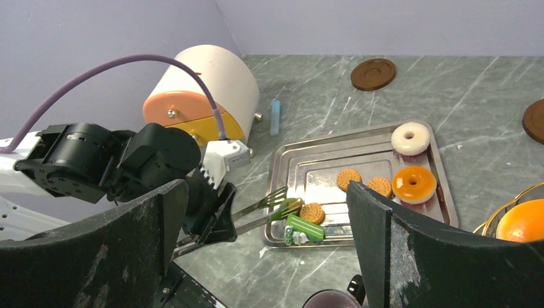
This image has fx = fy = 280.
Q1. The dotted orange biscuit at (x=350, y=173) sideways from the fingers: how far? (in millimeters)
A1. For the dotted orange biscuit at (x=350, y=173): 152 millimeters right.

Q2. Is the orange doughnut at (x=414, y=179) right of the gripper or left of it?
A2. That's right.

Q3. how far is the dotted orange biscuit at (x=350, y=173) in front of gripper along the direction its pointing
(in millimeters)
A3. Around 247 millimeters to go.

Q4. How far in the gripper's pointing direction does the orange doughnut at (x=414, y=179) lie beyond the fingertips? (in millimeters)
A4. About 193 millimeters.

